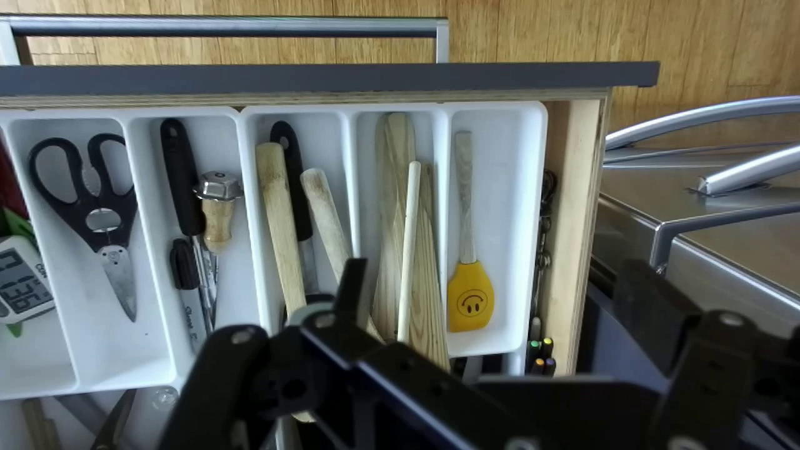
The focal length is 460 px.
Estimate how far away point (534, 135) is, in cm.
45.6
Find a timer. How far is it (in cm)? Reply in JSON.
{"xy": [26, 297], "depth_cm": 44.5}
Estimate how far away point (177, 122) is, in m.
0.420
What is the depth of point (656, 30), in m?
1.294
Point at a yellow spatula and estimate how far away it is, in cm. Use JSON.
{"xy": [470, 292], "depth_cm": 52.5}
